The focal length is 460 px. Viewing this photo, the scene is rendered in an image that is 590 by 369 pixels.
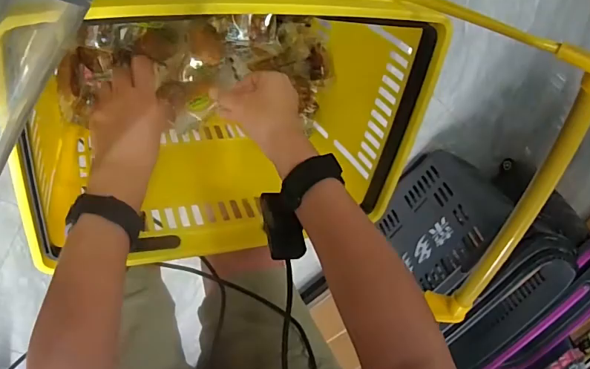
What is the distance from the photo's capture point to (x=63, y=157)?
1.628 ft

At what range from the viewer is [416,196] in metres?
1.191

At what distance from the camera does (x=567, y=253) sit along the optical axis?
1026 millimetres

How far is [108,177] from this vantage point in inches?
15.42

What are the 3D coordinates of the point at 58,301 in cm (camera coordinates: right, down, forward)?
(-15.9, 8.3, 27.7)

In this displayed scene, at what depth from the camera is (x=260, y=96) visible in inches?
17.80

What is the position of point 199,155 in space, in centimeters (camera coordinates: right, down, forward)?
(-12.2, -3.7, 57.5)

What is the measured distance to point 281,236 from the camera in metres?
0.418

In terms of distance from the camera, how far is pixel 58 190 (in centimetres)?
46.1

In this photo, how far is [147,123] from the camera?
0.412 meters

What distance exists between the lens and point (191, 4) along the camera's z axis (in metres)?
0.307
